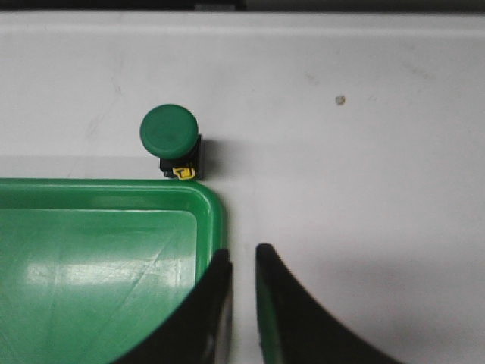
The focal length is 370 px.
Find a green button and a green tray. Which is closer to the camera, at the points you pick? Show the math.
Green button: pixel (169, 129), depth ≈ 24.6 cm
Green tray: pixel (101, 257), depth ≈ 30.0 cm
Comparison: 24.6 < 30.0
Closer: green button
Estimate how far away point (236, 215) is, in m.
0.307
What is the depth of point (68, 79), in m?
0.342
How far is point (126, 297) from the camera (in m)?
0.292
